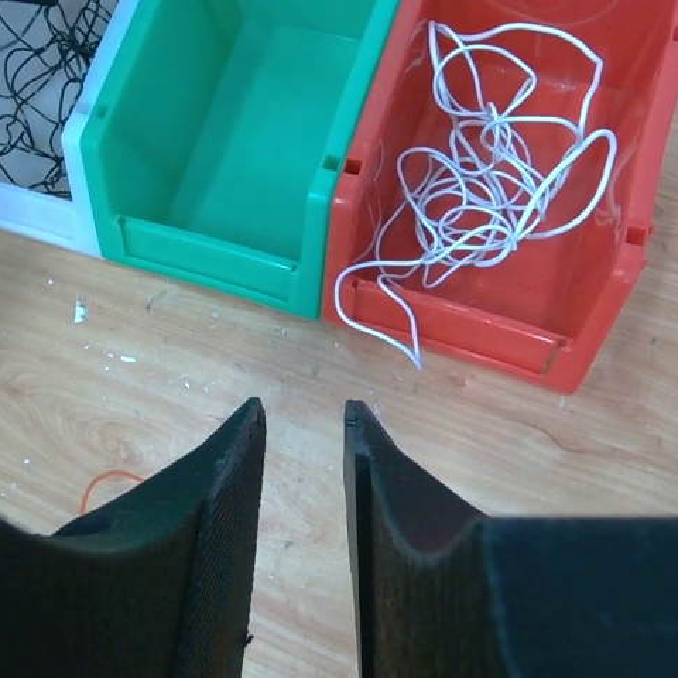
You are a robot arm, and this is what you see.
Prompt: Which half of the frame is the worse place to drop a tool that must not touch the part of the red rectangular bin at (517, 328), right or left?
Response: right

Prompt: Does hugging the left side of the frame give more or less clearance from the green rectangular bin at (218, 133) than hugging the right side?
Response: less

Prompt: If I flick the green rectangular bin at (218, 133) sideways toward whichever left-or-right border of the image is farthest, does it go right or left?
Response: right

